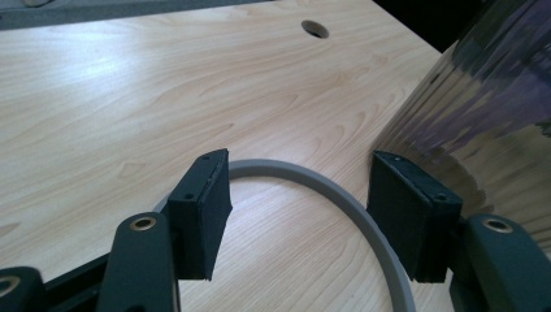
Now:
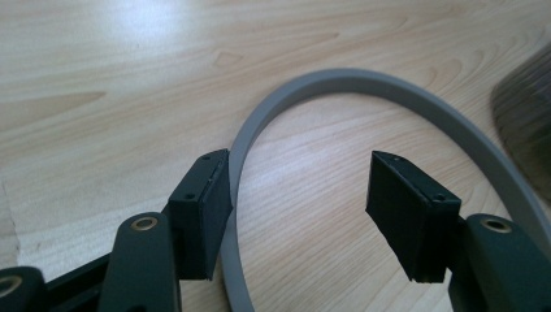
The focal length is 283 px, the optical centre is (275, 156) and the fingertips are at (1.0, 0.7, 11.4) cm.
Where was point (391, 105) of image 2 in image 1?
[277, 181]
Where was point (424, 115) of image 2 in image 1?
[307, 184]
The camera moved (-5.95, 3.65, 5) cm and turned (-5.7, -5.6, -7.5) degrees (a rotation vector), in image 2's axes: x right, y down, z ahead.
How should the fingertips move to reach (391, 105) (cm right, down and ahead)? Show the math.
In image 1: (277, 181)
Lens distortion: small
Corrected for the turn = (277, 181) rotated by (5.7, 5.6, 7.5) degrees = (303, 155)
Disparity in x = 303 - 391 = -88 px
Pixels from centre = 303 - 275 = 28 px
Depth = (focal length * move right - pixels from centre * move ahead) / disparity = (283 * (-5.95) - 28 * 5) / (-88) = (-1683.85 - 140) / (-88) = -1823.85 / (-88) = 20.7 cm
Right of the camera = (x - centre x) * depth / focal length = (391 - 275) * 20.7 / 283 = 8.5 cm
Down from the camera = (y - centre y) * depth / focal length = (105 - 156) * 20.7 / 283 = -3.7 cm
From the fingertips = (right, down, depth) - fingertips = (8.5, -3.7, 20.7) - (1.0, 0.7, 11.4) = (7.5, -4.4, 9.3) cm
Is that point where the fingertips would close? no
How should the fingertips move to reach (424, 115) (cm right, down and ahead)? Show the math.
In image 1: (307, 184)
Lens distortion: small
Corrected for the turn = (307, 184) rotated by (5.7, 5.6, 7.5) degrees = (333, 162)
Disparity in x = 333 - 424 = -91 px
Pixels from centre = 333 - 275 = 58 px
Depth = (focal length * move right - pixels from centre * move ahead) / disparity = (283 * (-5.95) - 58 * 5) / (-91) = (-1683.85 - 290) / (-91) = -1973.85 / (-91) = 21.7 cm
Right of the camera = (x - centre x) * depth / focal length = (424 - 275) * 21.7 / 283 = 11.4 cm
Down from the camera = (y - centre y) * depth / focal length = (115 - 156) * 21.7 / 283 = -3.1 cm
From the fingertips = (right, down, depth) - fingertips = (11.4, -3.1, 21.7) - (1.0, 0.7, 11.4) = (10.4, -3.8, 10.3) cm
Is that point where the fingertips would close? no
